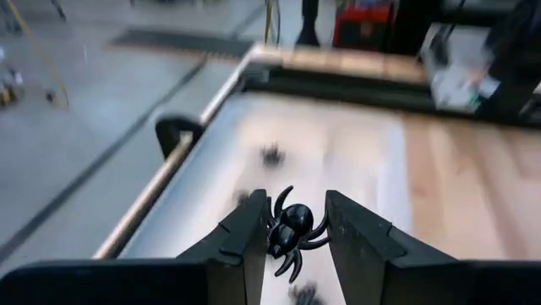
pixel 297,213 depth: 105 millimetres
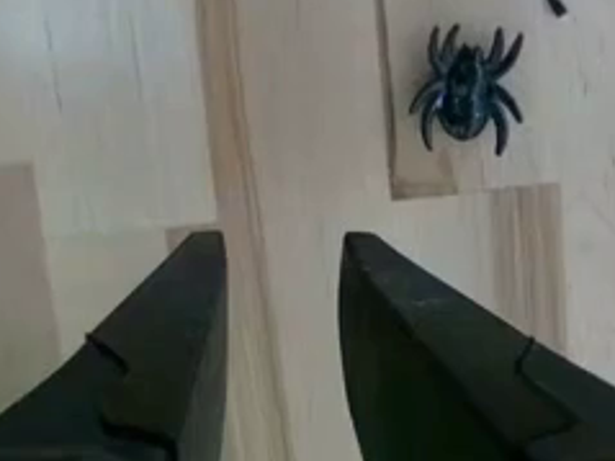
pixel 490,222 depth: 217 millimetres
